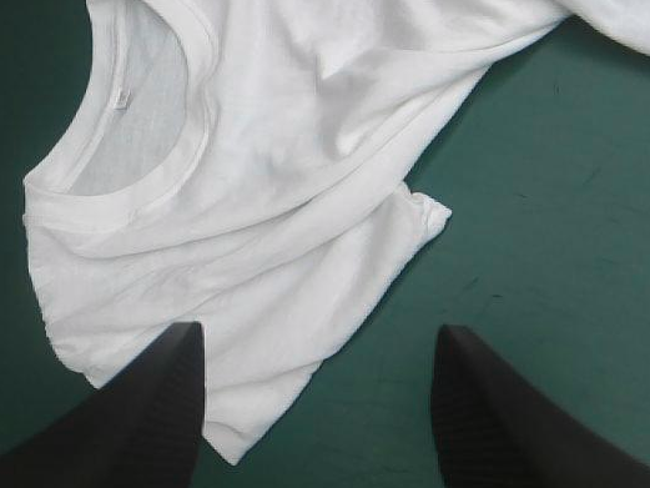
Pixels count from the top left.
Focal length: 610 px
> How far is the collar located at x=197, y=122 from me, looking through this camera?
(1) 15.2 inches
(2) 29.1 inches
(3) 8.0 inches
(1) 15.2 inches
> Calculate the distance from pixel x=446, y=106 to the collar located at x=197, y=122.
(1) 3.6 inches
(2) 6.1 inches
(2) 6.1 inches
> How far away does pixel x=258, y=367 sit from the point where this was shot?
(1) 13.6 inches
(2) 9.1 inches
(1) 13.6 inches
> Tell me the distance from the viewpoint to pixel x=446, y=106.
(1) 79.5 inches
(2) 13.6 inches
(3) 24.5 inches
(4) 44.1 inches
(2) 13.6 inches
> What is the Euclidean distance between pixel x=65, y=424 and pixel x=31, y=378?
(1) 25.5 inches
(2) 13.3 inches
(2) 13.3 inches
> Pixel x=260, y=375 — depth?
(1) 13.6 inches
(2) 6.3 inches
(1) 13.6 inches
> Is pixel x=307, y=443 farther from the camera than pixel x=65, y=424, or is it the other way around?
(1) pixel x=307, y=443
(2) pixel x=65, y=424
(1) pixel x=307, y=443
> How far is pixel x=307, y=443 from pixel x=175, y=4?
(1) 23.6 inches
(2) 11.5 inches
(2) 11.5 inches
